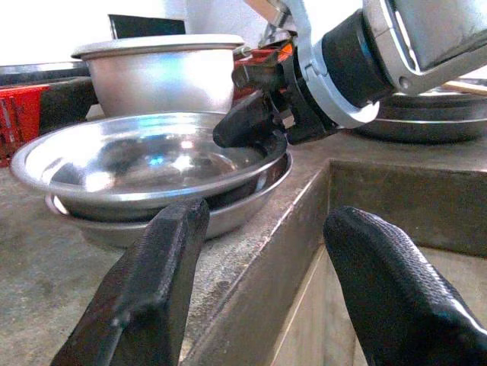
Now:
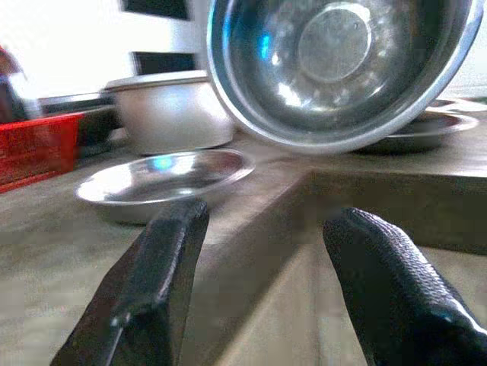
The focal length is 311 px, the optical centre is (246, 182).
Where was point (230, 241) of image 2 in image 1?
[253, 273]
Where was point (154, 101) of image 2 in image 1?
[136, 71]
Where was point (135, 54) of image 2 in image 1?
[110, 17]
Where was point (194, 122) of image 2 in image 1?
[185, 99]
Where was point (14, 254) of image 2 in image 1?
out of view
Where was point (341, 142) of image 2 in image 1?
moved
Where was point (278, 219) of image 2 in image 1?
[300, 227]
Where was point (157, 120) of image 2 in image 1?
[140, 95]
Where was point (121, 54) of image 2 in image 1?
[95, 16]
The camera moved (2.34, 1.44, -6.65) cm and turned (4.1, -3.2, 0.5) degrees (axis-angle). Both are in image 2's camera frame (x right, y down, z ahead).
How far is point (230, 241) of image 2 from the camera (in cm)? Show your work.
Same point in image 1: (253, 273)
Lens distortion: small
With the camera's turn undone = (253, 273) rotated by (-4.1, 3.2, -0.5) degrees = (272, 298)
Disparity in y = 298 - 241 = 57 px
Pixels from centre = 298 - 182 = 116 px
Depth = (focal length × move down - pixels from centre × move ahead) / disparity = (311 × 1.44 - 116 × (-6.65)) / 57 = (447.84 - (-771.4)) / 57 = 1219.24 / 57 = 21.4 cm
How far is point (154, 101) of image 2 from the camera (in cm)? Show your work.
Same point in image 1: (136, 71)
Lens distortion: small
With the camera's turn undone = (136, 71) rotated by (-4.1, 3.2, -0.5) degrees = (157, 98)
Disparity in x = 157 - 154 = 3 px, too small to triangulate
Depth ≈ 44.5 cm
